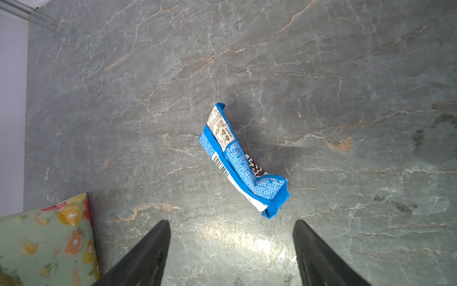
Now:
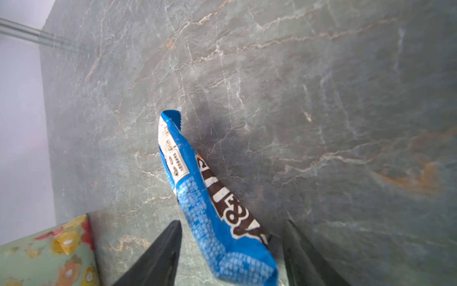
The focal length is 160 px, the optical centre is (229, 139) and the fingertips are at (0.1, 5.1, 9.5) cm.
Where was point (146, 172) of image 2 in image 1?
[174, 149]
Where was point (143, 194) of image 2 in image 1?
[169, 166]
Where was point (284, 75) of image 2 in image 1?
[288, 92]
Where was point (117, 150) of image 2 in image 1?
[141, 131]
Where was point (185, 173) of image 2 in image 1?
[233, 139]
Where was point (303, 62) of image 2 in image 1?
[299, 87]
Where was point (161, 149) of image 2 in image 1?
[212, 127]
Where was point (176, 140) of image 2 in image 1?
[226, 120]
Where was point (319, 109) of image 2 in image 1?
[305, 111]
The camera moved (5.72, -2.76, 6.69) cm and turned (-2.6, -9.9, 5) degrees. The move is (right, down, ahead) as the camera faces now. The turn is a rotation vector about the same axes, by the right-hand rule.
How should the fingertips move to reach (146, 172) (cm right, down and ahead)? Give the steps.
In image 1: (174, 149)
Lens distortion: small
Corrected for the turn = (174, 149) rotated by (2.6, 9.9, -5) degrees = (204, 145)
Shift in x = 204 - 146 = 58 px
Pixels from centre = 204 - 229 = -25 px
Depth = (focal length * move right - pixels from centre * move ahead) / shift = (160 * 5.72 - (-25) * 6.69) / 58 = (915.2 - (-167.25)) / 58 = 1082.45 / 58 = 18.7 cm
Right of the camera: about -9.8 cm
Down from the camera: about 3.6 cm
Offset = (right, down, depth) - fingertips = (-9.8, 3.6, 18.7) - (0.1, 5.1, 9.5) = (-9.9, -1.5, 9.2) cm
Is that point where the fingertips would close? no
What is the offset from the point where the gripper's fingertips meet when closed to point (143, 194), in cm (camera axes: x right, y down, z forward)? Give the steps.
In image 1: (169, 166)
Lens distortion: small
Corrected for the turn = (169, 166) rotated by (2.6, 9.9, -5) degrees = (201, 161)
Shift in x = 201 - 143 = 58 px
Pixels from centre = 201 - 229 = -28 px
Depth = (focal length * move right - pixels from centre * move ahead) / shift = (160 * 5.72 - (-28) * 6.69) / 58 = (915.2 - (-187.32)) / 58 = 1102.52 / 58 = 19.0 cm
Right of the camera: about -10.2 cm
Down from the camera: about 6.1 cm
Offset = (right, down, depth) - fingertips = (-10.2, 6.1, 19.0) - (0.1, 5.1, 9.5) = (-10.3, 1.0, 9.5) cm
Is that point where the fingertips would close? no
